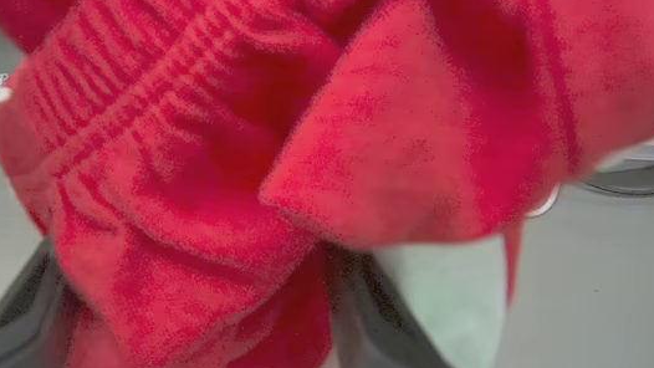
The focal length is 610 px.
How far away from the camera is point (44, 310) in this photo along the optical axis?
0.079 m

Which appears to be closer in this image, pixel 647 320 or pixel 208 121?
pixel 208 121

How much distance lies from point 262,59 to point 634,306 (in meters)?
0.711

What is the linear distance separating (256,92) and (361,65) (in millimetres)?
12

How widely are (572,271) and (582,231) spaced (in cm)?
6.2

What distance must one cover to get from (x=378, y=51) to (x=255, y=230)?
0.091 feet

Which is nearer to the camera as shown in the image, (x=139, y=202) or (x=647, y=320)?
(x=139, y=202)

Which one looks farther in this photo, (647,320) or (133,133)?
(647,320)

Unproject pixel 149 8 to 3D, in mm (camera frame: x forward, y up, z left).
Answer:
(69, 20, 20)

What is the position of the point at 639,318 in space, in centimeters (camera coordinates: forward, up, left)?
(67.5, -13.9, -31.4)

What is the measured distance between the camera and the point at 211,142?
2.93 inches

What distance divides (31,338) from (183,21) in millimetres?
46

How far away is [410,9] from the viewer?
0.067m

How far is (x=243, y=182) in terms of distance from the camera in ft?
0.259

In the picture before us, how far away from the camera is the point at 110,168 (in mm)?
75

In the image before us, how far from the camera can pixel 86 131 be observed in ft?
0.246

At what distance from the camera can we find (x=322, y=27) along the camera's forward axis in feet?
0.227

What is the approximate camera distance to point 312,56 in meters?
0.070

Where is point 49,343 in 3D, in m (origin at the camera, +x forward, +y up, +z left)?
(0.078, -0.022, 0.038)

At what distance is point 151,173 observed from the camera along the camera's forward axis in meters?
0.075
